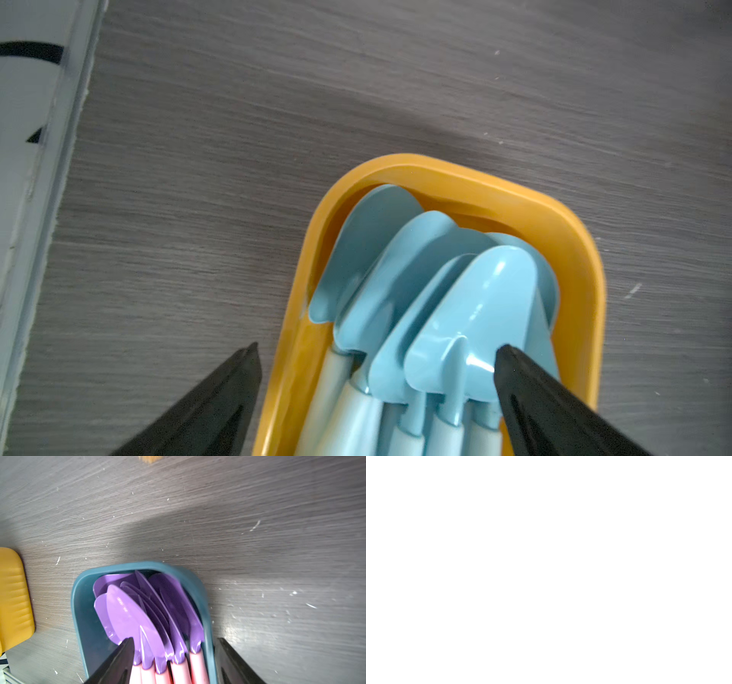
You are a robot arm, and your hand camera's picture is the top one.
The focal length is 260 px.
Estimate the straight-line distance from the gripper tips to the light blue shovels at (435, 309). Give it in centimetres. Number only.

4.4

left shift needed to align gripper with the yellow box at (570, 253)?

No

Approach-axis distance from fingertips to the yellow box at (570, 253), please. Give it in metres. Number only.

0.057

